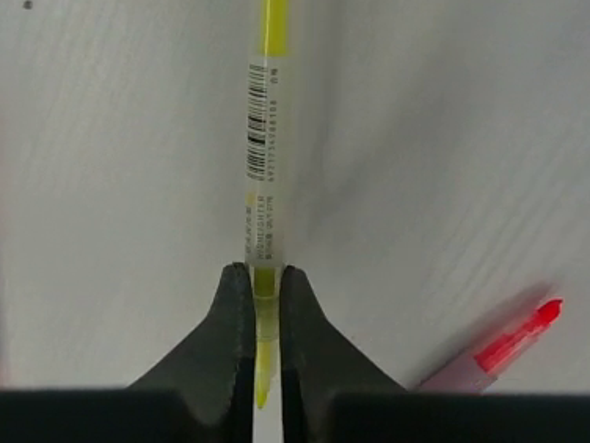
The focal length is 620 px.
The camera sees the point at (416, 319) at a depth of 173 millimeters.
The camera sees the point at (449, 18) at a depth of 139 millimeters.
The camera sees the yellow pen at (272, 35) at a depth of 137 millimeters.
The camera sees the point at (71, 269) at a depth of 172 millimeters.
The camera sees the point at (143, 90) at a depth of 149 millimeters.
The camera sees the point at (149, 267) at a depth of 170 millimeters.
